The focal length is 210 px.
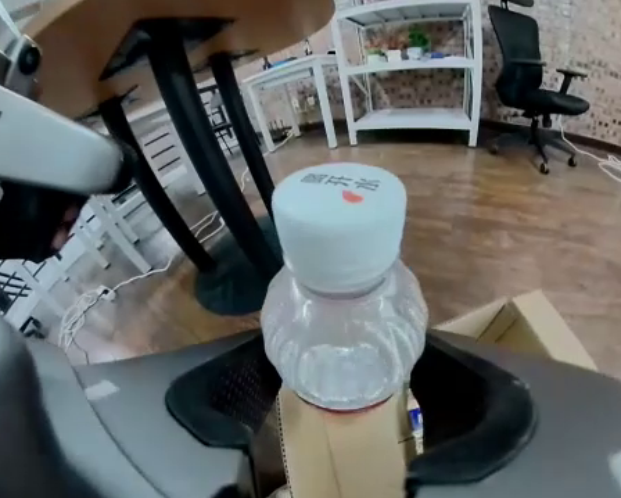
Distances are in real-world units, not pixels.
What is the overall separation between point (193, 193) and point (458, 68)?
2.591m

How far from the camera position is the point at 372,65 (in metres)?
1.085

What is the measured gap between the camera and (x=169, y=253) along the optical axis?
1.115 metres

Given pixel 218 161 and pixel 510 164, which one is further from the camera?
pixel 510 164

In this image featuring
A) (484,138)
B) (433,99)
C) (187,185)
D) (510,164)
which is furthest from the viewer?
(187,185)

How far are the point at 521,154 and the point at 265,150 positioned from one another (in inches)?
92.47

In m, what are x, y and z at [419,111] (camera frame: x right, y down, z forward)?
(0.920, -1.198, 1.431)

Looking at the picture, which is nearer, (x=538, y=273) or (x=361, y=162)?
(x=538, y=273)

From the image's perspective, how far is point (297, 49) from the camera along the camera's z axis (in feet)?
5.669

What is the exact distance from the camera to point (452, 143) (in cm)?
120.9

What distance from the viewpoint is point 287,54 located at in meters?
1.825

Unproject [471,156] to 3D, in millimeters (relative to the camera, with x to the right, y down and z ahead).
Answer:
(1030, -592, 1020)

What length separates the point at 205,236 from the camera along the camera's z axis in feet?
3.679

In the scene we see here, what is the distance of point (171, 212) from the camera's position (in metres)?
0.713

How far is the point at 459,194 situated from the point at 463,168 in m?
0.308

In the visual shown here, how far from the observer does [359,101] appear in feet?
5.840

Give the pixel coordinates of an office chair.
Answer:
[527,71]

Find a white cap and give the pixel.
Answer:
(343, 282)

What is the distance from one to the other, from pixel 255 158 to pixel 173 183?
2.152 m
